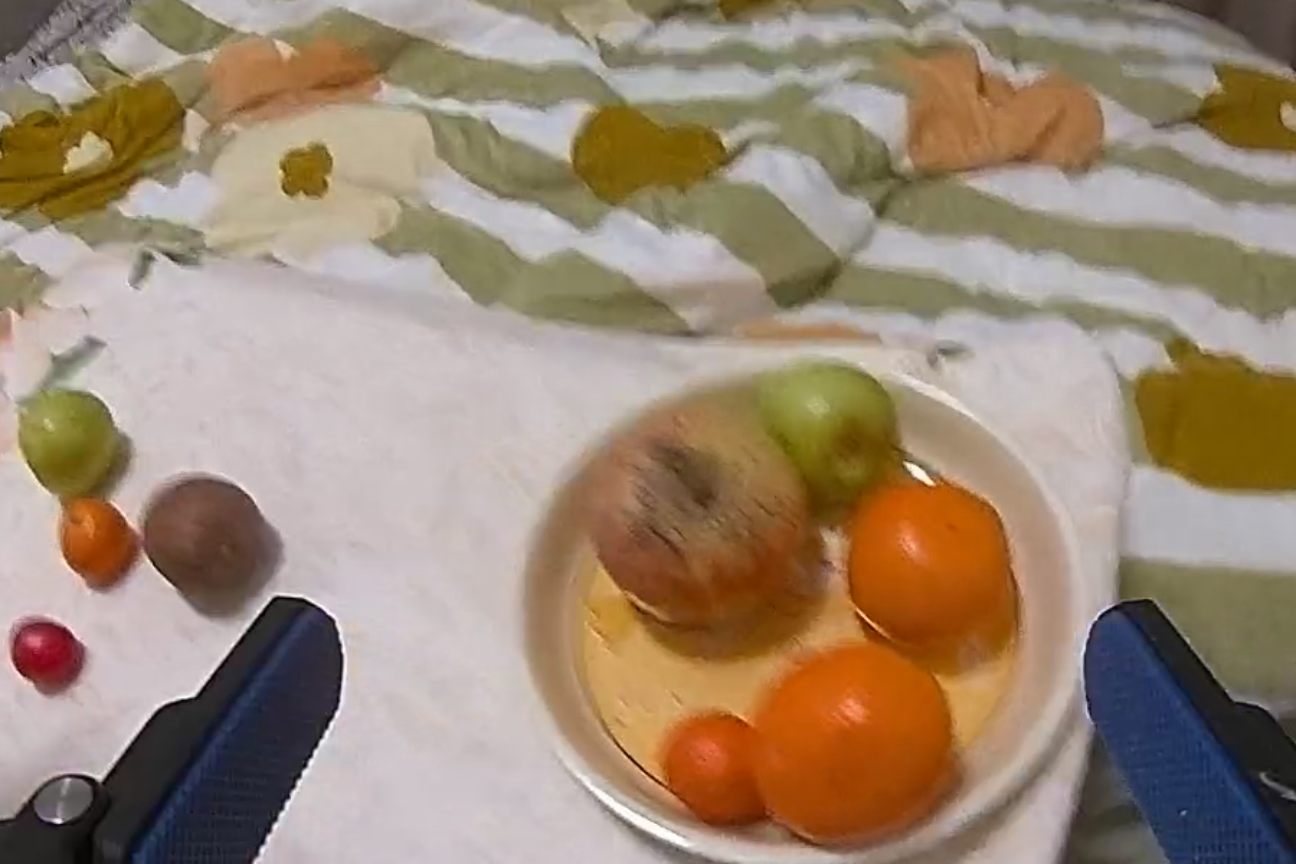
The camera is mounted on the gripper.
distance the cream plate @ <941, 432> and the large brownish fruit @ <693, 510>
Report lengths in cm.
Answer: about 11.7 cm
is the large brownish fruit @ <693, 510> thinner than 20 cm across
(Y/N)
Answer: Y
Tell me which of the green fruit @ <69, 439> and the large brownish fruit @ <693, 510> is more distant from the lens.
Answer: the green fruit
